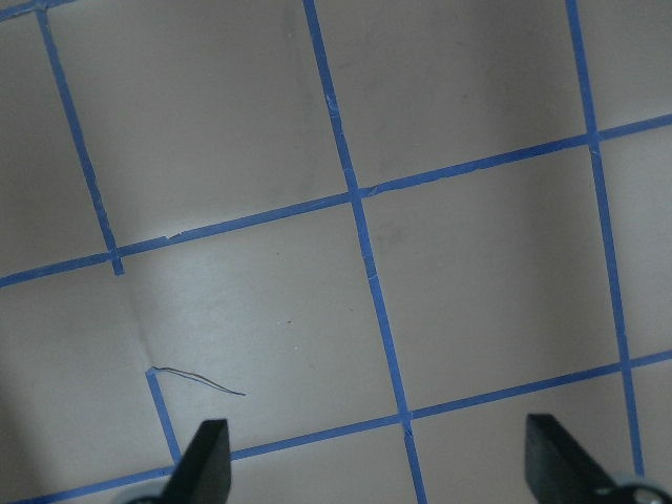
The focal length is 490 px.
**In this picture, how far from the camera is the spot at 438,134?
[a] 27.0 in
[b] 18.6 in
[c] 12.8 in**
b

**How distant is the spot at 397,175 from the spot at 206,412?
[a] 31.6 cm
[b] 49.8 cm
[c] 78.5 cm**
a

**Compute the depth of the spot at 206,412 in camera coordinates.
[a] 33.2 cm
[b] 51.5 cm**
b

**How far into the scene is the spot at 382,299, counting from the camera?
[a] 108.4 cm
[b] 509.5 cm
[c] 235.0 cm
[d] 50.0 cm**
d

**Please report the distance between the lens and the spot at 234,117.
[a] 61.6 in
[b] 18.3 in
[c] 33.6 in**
b

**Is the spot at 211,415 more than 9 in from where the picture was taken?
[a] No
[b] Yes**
b

